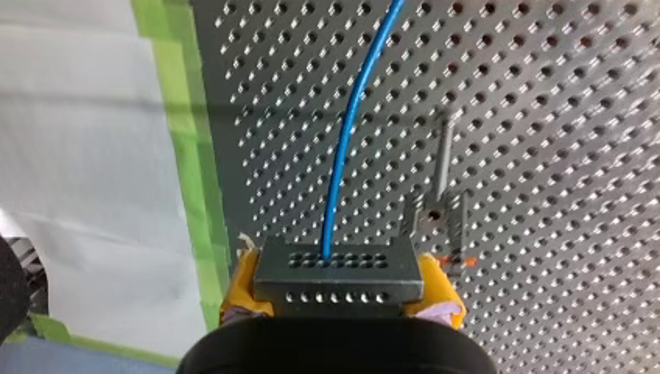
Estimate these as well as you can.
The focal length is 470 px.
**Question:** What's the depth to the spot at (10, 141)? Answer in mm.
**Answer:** 501 millimetres

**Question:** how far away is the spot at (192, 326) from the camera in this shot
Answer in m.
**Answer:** 0.576 metres

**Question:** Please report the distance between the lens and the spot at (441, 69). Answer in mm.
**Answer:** 326 millimetres

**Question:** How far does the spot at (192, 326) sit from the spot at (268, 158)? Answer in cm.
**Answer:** 28.1 centimetres

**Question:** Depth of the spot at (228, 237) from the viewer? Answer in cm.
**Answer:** 47.2 centimetres

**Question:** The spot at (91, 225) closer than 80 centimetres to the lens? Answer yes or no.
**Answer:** yes

